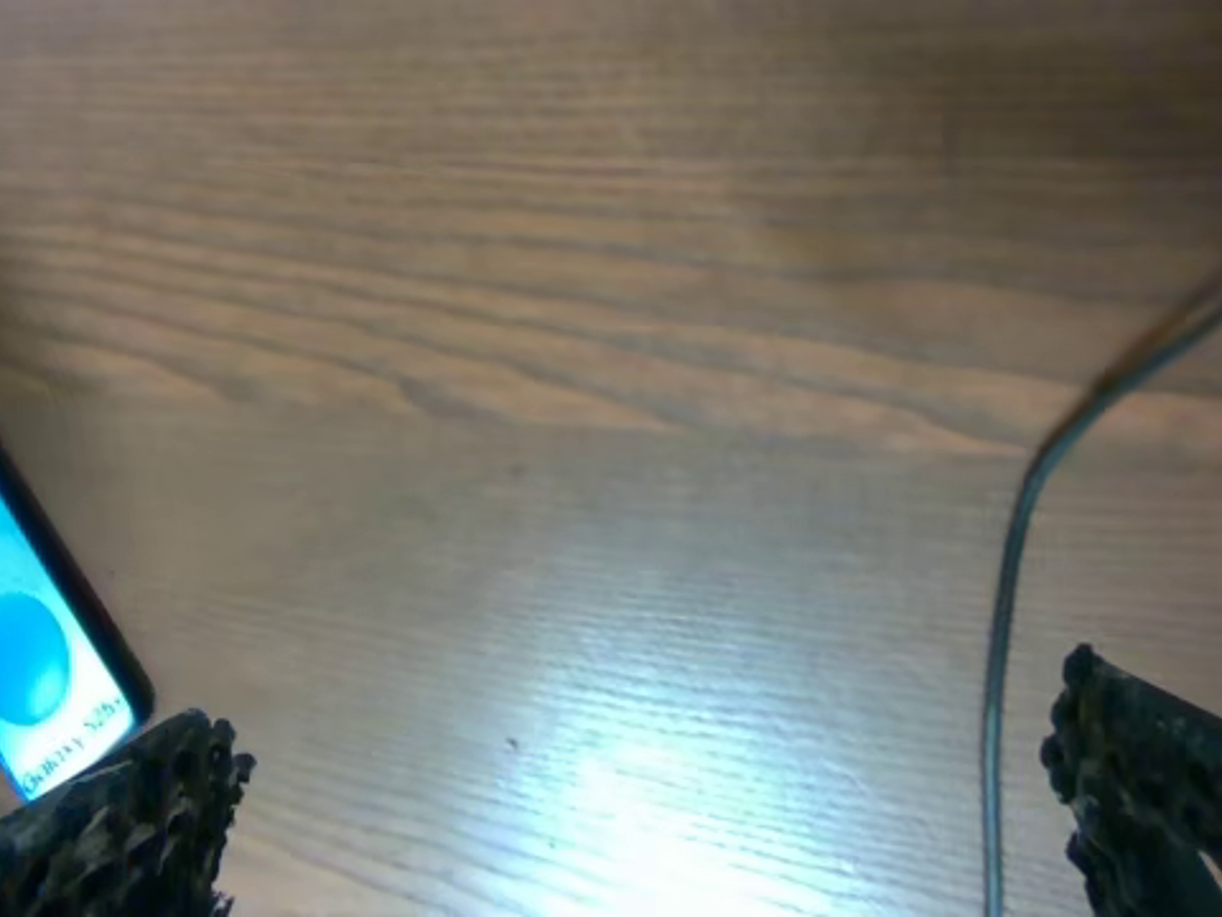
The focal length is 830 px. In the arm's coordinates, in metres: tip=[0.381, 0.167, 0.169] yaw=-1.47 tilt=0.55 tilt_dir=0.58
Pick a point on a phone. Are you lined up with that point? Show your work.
Phone: pixel (42, 663)
Going straight down, the gripper lands at: (761, 593)
Offset right in the image ≈ -0.289 m
Offset up in the image ≈ -0.039 m
Image right, in the arm's axes = (cos(yaw), sin(yaw)) = (cos(-1.47), sin(-1.47)) = (0.101, -0.995)
Image up, in the arm's axes = (-sin(yaw), cos(yaw)) = (0.995, 0.101)
Move = offset right · image right + offset up · image up = -0.289 · (0.101, -0.995) + (-0.039) · (0.995, 0.101) = (-0.068, 0.284) m
Target = tip + move = (0.381, 0.167) + (-0.068, 0.284) = (0.313, 0.451) m
Distance to move = √((-0.068)² + 0.284²) = 0.292 m
Lined up (within 0.02 m)? 0.292 ≥ 0.02, so no
